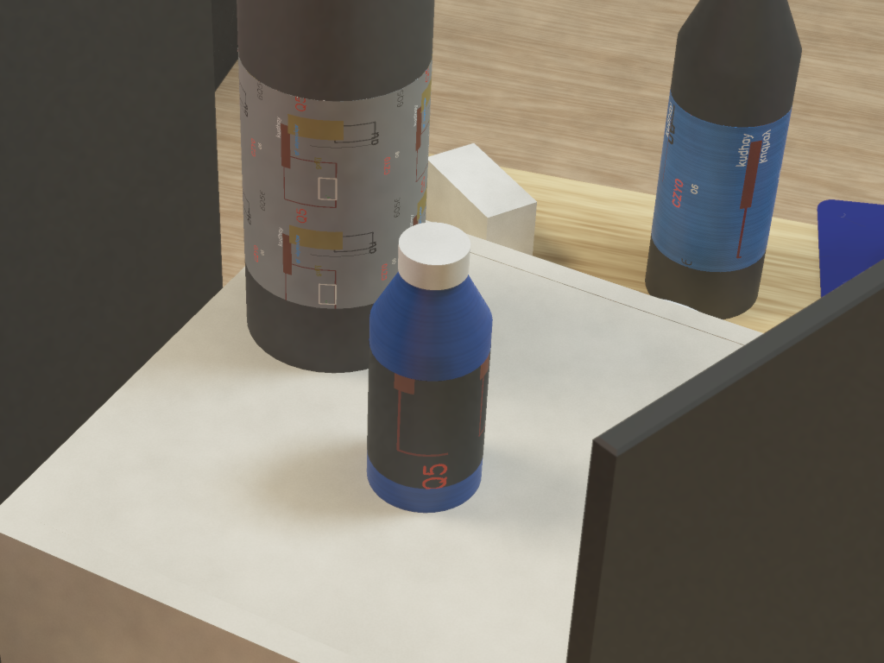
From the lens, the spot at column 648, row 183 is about 2815 millimetres away.
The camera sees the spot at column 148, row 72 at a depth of 1286 millimetres.
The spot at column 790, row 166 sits 2865 millimetres from the camera.
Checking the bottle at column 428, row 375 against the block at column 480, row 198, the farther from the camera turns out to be the block.
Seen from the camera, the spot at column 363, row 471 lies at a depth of 878 millimetres.
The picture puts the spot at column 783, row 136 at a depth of 1186 millimetres.
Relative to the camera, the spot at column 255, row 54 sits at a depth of 837 millimetres.
